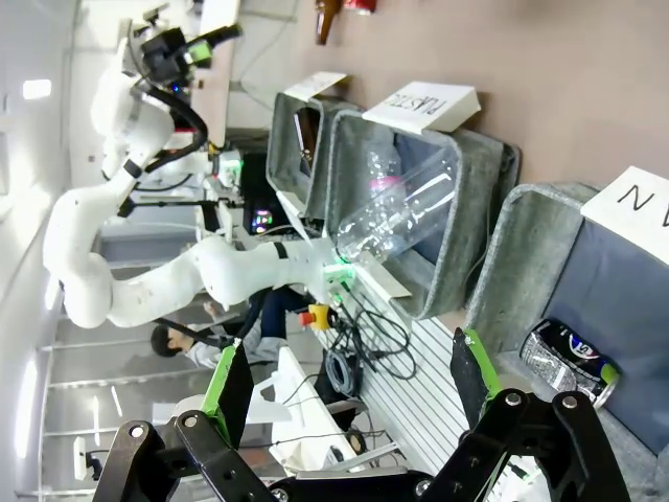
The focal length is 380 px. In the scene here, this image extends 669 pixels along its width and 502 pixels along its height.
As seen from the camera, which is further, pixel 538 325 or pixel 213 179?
pixel 213 179

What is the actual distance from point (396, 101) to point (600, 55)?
264 millimetres

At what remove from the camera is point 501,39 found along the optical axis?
374mm

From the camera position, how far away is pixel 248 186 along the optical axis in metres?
1.940

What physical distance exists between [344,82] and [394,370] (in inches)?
24.93

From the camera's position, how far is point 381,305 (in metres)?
0.862

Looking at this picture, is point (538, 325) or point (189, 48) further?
point (189, 48)

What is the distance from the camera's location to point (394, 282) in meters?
0.514

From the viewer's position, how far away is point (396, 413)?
0.845 m

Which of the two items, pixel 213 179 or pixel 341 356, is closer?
pixel 341 356

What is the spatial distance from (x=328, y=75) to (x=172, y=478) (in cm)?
72.6

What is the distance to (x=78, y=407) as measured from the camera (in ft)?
7.685

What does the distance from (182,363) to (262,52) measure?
2613mm

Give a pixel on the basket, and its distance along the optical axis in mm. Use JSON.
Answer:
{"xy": [523, 261], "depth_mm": 353}

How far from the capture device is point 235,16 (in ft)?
4.500

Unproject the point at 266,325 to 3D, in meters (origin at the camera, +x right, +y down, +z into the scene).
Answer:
(-0.445, 0.408, 2.239)

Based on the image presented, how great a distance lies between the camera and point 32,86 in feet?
7.840

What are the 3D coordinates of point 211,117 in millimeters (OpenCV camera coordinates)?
(-629, -690, 1709)
